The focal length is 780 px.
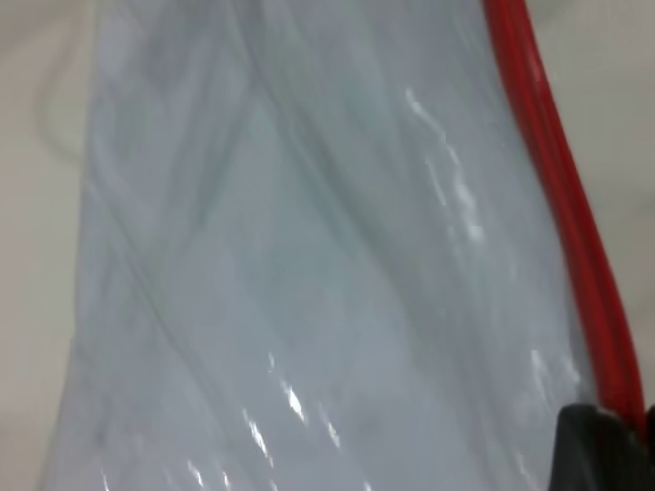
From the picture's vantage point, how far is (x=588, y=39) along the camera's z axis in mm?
286

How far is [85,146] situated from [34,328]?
8.0 cm

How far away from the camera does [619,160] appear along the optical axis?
0.259 m

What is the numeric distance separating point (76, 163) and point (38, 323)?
0.071 m

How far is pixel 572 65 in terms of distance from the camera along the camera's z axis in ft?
0.925

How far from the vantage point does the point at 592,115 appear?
0.884 feet

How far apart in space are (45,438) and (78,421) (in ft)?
0.039

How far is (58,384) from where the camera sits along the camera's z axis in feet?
0.908

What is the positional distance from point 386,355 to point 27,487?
127 mm

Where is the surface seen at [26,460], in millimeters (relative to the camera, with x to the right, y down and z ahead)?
(-102, 73, 265)

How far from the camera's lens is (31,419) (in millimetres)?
272

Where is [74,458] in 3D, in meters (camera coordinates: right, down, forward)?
(-0.085, 0.071, 0.263)

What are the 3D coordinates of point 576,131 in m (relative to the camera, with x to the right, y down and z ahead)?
(0.084, -0.039, 0.268)

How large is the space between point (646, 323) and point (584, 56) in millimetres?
103

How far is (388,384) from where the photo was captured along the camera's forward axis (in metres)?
0.249

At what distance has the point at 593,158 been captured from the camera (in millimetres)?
262

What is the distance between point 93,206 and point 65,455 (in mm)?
97

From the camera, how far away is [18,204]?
0.321 meters
